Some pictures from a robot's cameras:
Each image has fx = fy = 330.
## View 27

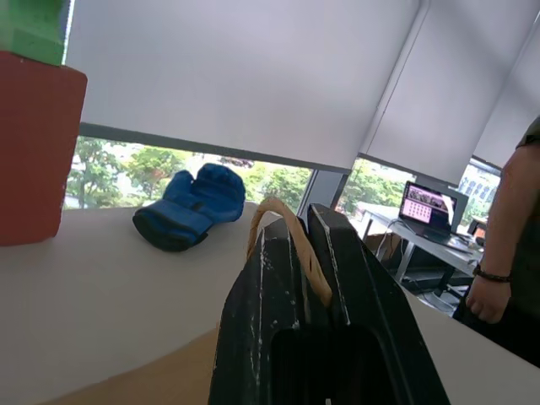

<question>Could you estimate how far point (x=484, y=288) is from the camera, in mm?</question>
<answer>798mm</answer>
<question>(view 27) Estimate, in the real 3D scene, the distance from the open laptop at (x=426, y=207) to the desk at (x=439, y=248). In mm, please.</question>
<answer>256mm</answer>
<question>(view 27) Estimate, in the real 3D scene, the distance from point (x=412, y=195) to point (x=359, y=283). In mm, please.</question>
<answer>1521mm</answer>
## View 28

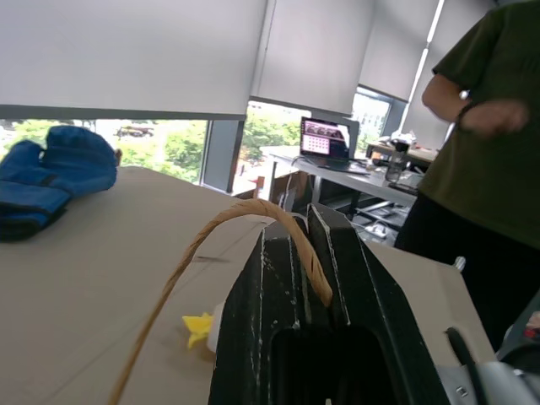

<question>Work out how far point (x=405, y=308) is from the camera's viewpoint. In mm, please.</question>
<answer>62mm</answer>
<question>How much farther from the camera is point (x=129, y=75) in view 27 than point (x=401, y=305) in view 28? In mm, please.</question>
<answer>625mm</answer>
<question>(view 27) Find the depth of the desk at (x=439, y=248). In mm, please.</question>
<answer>1259mm</answer>
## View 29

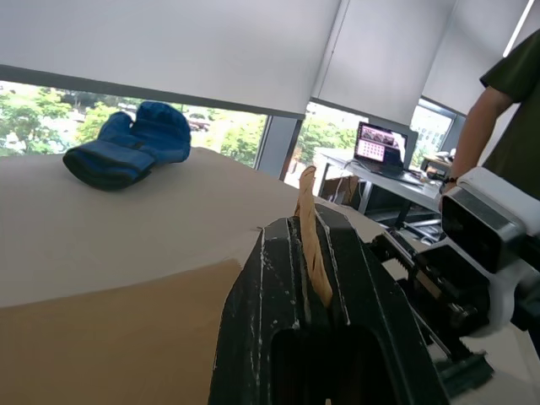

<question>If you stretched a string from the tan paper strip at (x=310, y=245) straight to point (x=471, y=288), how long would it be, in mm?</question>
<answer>152mm</answer>
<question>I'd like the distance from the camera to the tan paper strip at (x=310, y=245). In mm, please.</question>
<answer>70mm</answer>
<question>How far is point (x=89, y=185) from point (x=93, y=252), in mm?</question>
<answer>177mm</answer>
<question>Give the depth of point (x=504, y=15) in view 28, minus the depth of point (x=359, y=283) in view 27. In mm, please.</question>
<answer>763mm</answer>
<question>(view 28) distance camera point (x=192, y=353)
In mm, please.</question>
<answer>289mm</answer>
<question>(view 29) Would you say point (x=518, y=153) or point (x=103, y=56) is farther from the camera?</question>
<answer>Point (x=518, y=153)</answer>
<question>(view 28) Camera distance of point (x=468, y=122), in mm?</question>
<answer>842mm</answer>
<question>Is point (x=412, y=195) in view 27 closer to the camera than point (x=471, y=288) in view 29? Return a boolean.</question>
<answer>False</answer>
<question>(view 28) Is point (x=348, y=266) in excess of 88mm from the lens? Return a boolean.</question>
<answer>False</answer>
